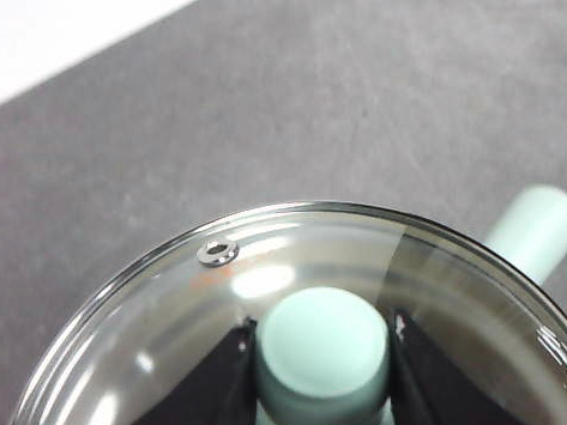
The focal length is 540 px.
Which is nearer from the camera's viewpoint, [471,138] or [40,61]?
[471,138]

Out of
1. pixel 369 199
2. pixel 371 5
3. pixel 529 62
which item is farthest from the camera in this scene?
pixel 371 5

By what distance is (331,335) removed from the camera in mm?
106

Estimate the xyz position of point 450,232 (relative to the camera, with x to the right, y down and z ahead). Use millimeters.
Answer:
(53, 6, 169)

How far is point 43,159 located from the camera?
46.0cm

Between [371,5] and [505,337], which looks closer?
[505,337]

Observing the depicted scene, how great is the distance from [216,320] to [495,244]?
0.124 m

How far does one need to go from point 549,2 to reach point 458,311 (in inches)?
21.89

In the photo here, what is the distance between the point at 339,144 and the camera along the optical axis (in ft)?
1.472

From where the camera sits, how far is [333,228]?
0.176 m

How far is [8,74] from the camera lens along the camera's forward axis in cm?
51.7

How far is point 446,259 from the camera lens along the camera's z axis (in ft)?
0.539

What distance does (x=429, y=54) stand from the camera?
529 millimetres

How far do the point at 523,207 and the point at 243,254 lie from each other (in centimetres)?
13.4

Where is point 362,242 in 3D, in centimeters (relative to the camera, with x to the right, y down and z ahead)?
(2.5, 1.0, 17.2)

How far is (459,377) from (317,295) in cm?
3.4

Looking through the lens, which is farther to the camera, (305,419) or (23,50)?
(23,50)

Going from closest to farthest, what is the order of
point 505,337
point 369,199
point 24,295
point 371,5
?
1. point 505,337
2. point 24,295
3. point 369,199
4. point 371,5

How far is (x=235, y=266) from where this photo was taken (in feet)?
0.558

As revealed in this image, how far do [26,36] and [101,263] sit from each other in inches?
10.28

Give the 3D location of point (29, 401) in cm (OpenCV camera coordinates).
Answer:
(-6.5, 4.9, 14.7)

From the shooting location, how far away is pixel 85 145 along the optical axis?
46.9 centimetres

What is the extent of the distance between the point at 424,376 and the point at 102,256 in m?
0.330
